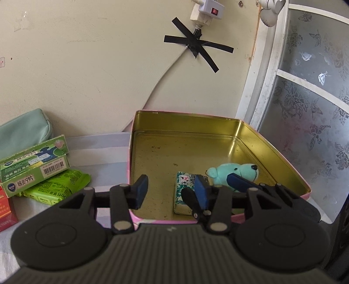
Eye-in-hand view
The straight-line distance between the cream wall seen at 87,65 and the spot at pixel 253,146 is 0.453 meters.
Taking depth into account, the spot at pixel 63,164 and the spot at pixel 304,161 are 0.630 meters apart.
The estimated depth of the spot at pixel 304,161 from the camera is 0.392 meters.
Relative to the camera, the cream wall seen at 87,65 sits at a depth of 0.301 meters.
